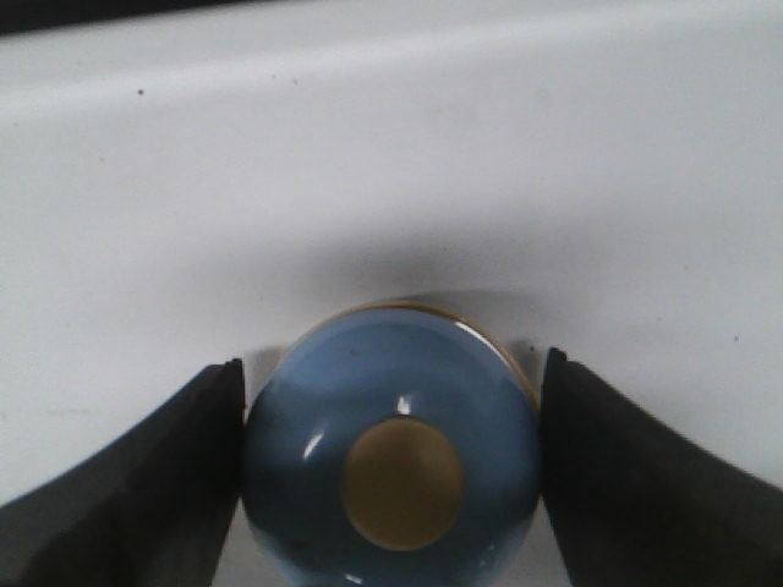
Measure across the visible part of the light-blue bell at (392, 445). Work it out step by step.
True size ≈ 4.9 cm
Opposite edges: (246, 445), (538, 445)
Apparent size = 538 - 246 = 292 px
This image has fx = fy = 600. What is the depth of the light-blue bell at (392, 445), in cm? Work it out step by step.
Depth = focal length × true size / apparent size = 600 × 4.9 / 292 = 10.1 cm
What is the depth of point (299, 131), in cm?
13.9
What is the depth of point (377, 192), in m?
0.138
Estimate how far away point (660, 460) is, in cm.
7.7
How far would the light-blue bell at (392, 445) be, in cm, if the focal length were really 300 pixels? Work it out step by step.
Depth = focal length × true size / apparent size = 300 × 4.9 / 292 = 5.0 cm
